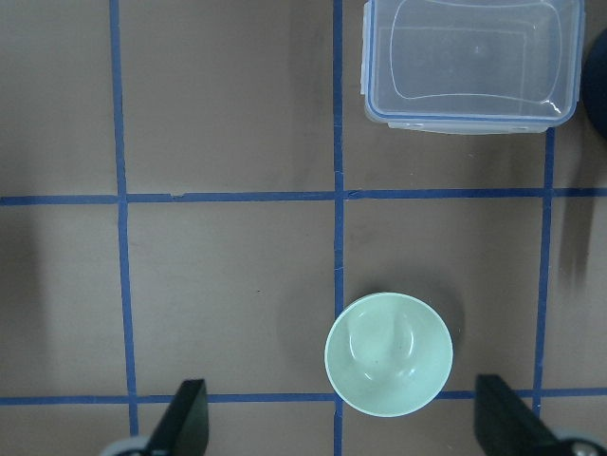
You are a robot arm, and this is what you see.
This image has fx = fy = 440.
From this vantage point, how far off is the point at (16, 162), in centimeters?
The depth is 48.8 cm.
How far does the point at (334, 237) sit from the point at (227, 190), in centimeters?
I'd say 13.2 cm.
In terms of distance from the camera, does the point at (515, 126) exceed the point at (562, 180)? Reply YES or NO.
NO
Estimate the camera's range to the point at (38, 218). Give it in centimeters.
That's 49.4 cm.
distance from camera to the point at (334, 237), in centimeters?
Its depth is about 50.1 cm.
